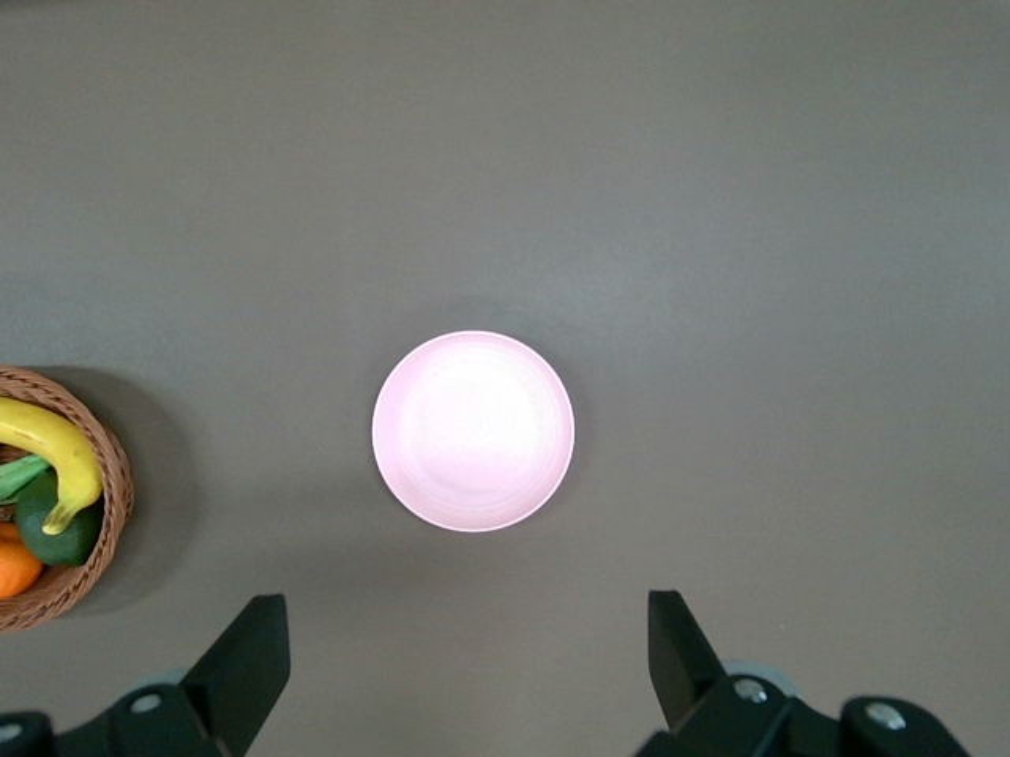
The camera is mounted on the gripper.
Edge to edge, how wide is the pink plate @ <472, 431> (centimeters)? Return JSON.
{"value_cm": 19.9}
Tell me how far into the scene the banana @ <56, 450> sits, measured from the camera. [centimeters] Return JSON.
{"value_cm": 54.4}
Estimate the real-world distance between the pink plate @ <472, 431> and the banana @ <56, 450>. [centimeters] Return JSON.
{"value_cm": 37.8}
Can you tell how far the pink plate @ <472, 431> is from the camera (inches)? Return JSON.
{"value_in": 24.2}
